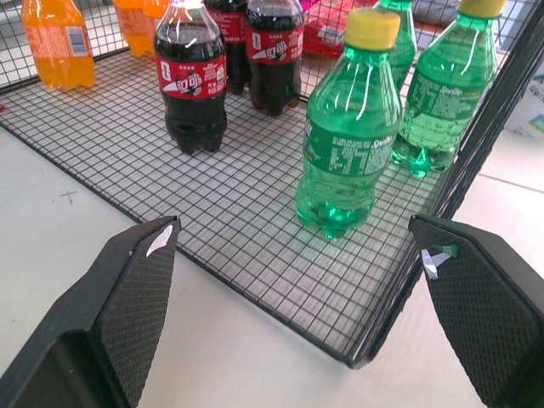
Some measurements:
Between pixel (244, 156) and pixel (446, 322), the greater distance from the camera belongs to pixel (244, 156).
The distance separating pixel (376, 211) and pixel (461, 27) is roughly 6.4 inches.
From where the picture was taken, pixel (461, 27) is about 10.2 inches away.
